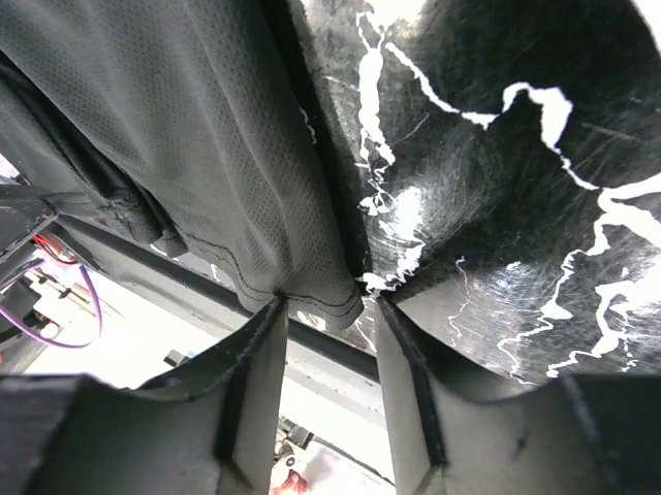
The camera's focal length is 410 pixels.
(1) Which side of the fingers is the black cloth @ (163, 129) on, and how far over? A rough figure will do.
Solution: 50 millimetres to the left.
(2) In gripper-forward terms, how far away is the black cloth @ (163, 129) from the tips? A rough figure will do.
Solution: 25 millimetres.
